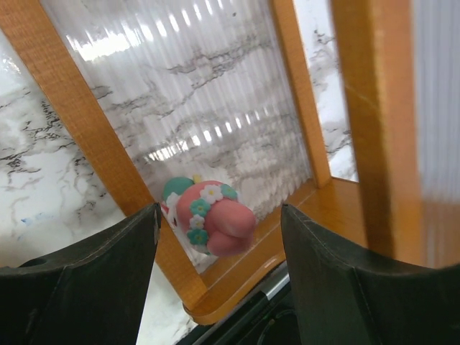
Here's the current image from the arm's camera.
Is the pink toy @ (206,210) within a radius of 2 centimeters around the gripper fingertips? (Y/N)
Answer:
Y
